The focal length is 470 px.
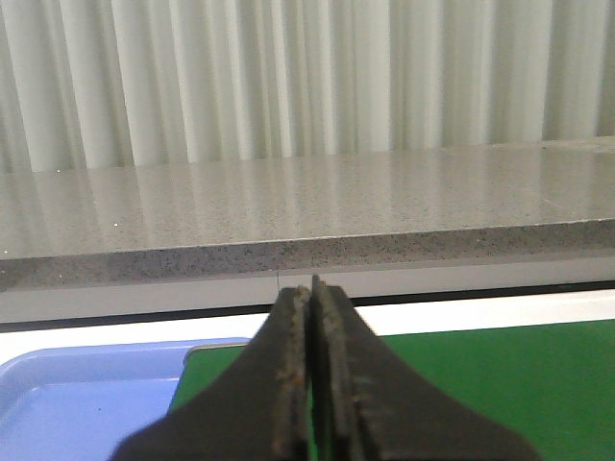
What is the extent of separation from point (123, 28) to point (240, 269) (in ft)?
2.340

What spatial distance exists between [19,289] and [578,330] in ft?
1.983

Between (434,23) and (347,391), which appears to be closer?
(347,391)

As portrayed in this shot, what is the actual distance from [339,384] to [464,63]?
1073 mm

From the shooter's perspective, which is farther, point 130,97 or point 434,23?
point 130,97

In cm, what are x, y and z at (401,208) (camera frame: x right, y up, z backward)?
(13.0, 0.0, -66.1)

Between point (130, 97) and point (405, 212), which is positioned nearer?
point (405, 212)

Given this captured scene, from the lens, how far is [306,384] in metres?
0.086

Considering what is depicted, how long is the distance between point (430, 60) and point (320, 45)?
238 mm

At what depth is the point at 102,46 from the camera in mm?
1054

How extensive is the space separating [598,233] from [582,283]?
6.9 centimetres

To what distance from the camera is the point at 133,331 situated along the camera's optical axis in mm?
573

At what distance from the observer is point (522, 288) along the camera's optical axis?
1.971 feet

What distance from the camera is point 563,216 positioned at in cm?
58.8

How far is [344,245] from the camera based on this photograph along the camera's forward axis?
1.873 ft

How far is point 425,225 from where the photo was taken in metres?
0.588

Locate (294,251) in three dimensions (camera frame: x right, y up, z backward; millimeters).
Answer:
(-17, -51, -572)

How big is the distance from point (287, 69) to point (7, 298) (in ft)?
2.279

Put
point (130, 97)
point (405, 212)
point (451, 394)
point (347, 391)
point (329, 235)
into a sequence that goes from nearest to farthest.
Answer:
point (347, 391)
point (451, 394)
point (329, 235)
point (405, 212)
point (130, 97)

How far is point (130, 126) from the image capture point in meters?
1.084

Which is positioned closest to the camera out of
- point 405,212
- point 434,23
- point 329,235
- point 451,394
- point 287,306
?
point 287,306

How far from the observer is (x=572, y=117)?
3.464ft

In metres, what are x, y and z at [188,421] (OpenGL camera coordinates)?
(-0.016, -0.028, -0.063)
